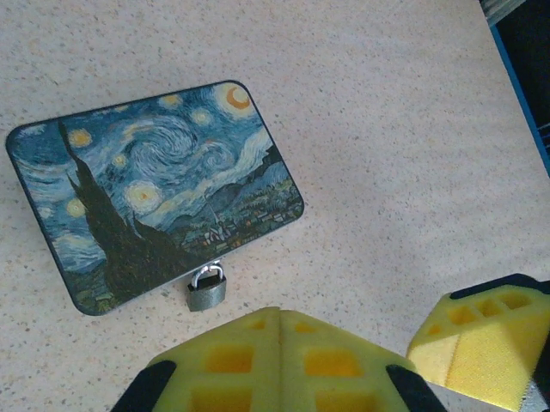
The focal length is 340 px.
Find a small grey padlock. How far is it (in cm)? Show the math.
Pixel: (207, 291)
Edges: (188, 293), (225, 281)
Apparent size = √((225 - 188)² + (293 - 281)²) = 39 px
True size ≈ 3.0 cm
Distance from the camera = focal length · true size / apparent size = 340 · 3.0 / 39 = 26.2 cm
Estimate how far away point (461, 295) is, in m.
0.154
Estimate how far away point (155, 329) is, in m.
0.271
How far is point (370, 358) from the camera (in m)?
0.064
